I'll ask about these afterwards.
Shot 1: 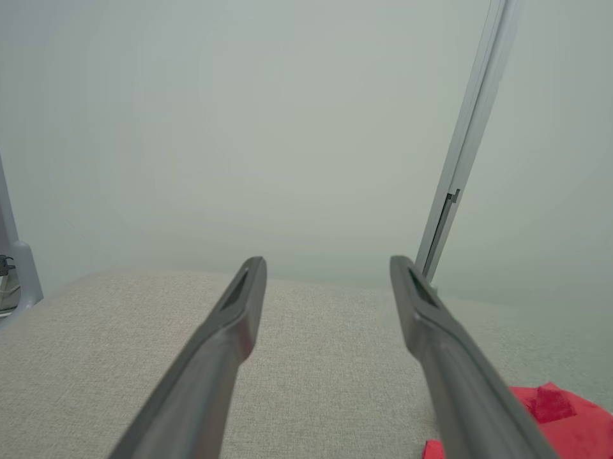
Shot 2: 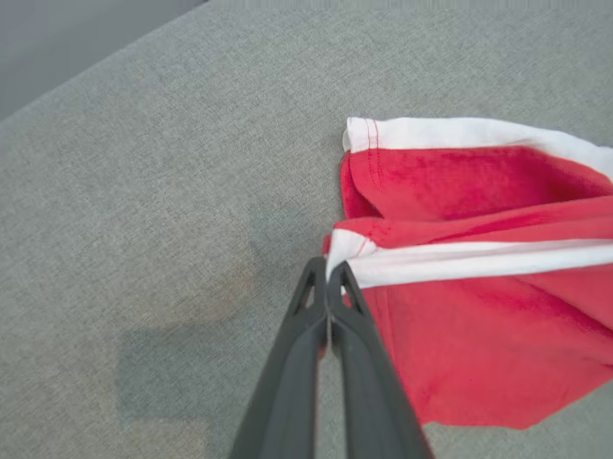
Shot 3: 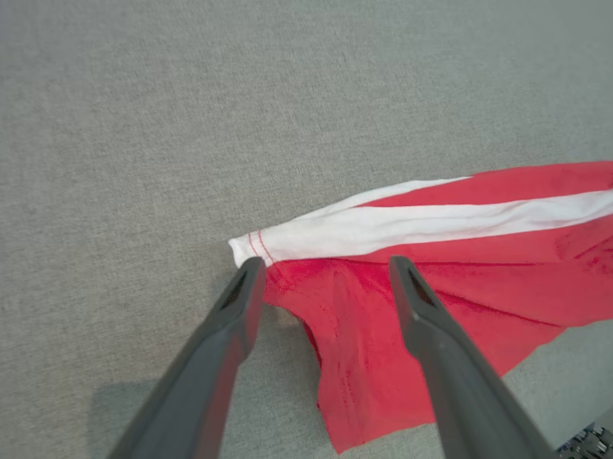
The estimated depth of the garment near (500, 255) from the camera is 20 centimetres.
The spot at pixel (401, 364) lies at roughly 18 centimetres from the camera.
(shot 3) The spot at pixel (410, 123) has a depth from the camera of 23 centimetres.
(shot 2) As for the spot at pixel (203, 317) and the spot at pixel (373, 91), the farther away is the spot at pixel (373, 91).
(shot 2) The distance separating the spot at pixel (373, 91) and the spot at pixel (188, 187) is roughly 13 centimetres.
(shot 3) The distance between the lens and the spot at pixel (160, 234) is 18 centimetres.
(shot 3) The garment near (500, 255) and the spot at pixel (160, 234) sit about 22 centimetres from each other.
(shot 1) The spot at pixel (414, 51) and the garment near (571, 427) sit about 66 centimetres from each other.
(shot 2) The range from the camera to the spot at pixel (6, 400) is 16 centimetres.
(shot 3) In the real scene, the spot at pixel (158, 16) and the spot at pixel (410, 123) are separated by 19 centimetres, point to point.
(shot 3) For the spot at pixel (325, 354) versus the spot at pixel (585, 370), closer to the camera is the spot at pixel (325, 354).
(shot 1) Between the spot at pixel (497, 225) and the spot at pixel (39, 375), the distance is 87 centimetres.
